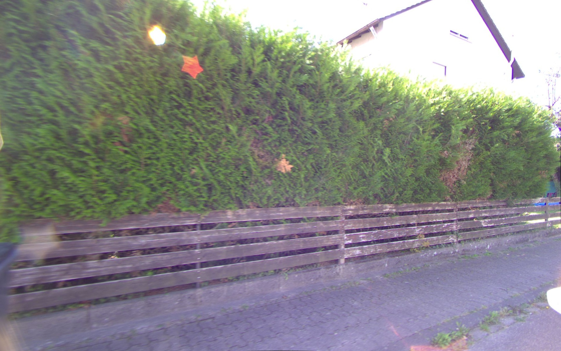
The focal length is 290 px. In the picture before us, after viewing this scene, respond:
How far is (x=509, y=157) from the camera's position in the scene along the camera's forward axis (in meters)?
5.97

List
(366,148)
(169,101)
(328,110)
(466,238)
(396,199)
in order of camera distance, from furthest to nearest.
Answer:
1. (466,238)
2. (396,199)
3. (366,148)
4. (328,110)
5. (169,101)

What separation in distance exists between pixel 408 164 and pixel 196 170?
337 centimetres

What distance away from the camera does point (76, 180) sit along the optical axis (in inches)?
97.8

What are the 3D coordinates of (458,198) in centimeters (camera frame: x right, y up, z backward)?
(348, -40, -569)

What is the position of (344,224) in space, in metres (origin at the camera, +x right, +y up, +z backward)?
(0.92, -0.68, -4.31)

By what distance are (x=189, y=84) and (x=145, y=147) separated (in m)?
0.73

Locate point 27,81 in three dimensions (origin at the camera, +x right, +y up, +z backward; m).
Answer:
(-1.98, 0.71, -2.23)

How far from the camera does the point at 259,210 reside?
3.57m

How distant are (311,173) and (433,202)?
2866mm

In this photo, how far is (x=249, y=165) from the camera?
3.39 metres

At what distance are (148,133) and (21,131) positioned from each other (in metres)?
0.93

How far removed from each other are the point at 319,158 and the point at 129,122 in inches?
91.8

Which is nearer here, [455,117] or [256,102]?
[256,102]

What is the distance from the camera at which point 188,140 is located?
3.04 metres

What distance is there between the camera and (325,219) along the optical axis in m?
4.31

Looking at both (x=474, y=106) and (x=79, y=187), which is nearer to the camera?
(x=79, y=187)

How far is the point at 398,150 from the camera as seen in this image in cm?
460

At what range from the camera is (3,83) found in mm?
2184

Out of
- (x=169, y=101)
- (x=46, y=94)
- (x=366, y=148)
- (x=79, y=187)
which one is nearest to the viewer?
(x=46, y=94)

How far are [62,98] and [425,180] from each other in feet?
16.7

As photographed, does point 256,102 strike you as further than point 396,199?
No

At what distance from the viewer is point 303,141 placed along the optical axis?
3674mm
